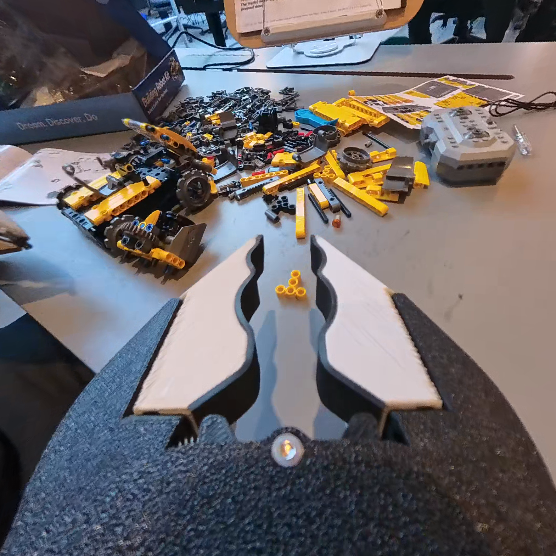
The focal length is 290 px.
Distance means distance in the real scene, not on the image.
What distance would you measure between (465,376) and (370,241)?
0.610 ft

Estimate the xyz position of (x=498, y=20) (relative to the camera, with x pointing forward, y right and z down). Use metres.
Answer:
(1.460, 1.220, -1.422)

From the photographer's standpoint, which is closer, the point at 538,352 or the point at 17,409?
the point at 538,352

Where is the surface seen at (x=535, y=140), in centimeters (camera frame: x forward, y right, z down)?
(28.8, 27.9, -14.9)

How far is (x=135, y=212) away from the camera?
29.4 cm

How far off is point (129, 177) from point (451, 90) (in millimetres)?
445

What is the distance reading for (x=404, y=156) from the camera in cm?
28.1

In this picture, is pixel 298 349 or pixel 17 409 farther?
pixel 17 409

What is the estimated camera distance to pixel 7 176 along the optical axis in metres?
0.42

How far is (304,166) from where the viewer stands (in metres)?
0.32

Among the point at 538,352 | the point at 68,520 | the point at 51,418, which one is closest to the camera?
the point at 68,520

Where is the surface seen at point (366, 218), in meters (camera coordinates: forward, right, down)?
(0.259, 0.084, -0.056)

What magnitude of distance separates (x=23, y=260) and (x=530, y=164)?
52.6cm

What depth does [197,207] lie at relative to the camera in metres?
0.31

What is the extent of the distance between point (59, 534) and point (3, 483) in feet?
1.01

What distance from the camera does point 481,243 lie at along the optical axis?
218 millimetres

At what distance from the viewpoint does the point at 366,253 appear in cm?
23.3

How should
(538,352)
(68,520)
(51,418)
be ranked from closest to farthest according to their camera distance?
1. (68,520)
2. (538,352)
3. (51,418)

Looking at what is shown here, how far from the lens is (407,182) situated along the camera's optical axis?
258mm

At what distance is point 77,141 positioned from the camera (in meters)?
0.51

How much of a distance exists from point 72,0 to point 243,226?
43.2 cm

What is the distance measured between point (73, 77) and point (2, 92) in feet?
0.41
